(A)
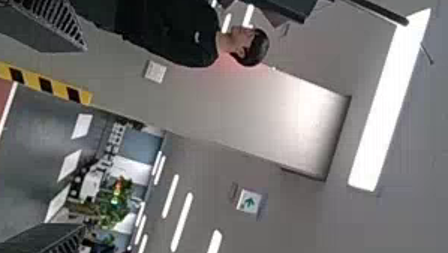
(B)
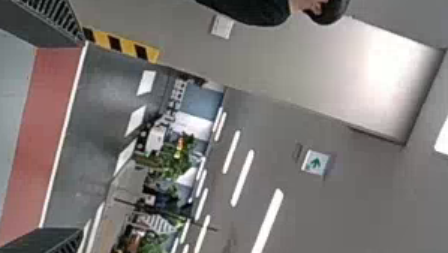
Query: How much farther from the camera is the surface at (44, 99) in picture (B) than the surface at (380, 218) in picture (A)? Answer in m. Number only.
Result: 0.5
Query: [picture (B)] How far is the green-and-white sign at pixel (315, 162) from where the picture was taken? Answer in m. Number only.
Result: 3.4
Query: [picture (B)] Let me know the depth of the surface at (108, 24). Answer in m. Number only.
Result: 2.1
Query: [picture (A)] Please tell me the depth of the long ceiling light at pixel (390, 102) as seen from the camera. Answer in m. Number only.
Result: 2.2
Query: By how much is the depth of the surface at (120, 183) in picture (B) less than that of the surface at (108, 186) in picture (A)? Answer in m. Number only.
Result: 2.6
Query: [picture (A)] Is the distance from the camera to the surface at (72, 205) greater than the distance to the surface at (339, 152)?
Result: yes
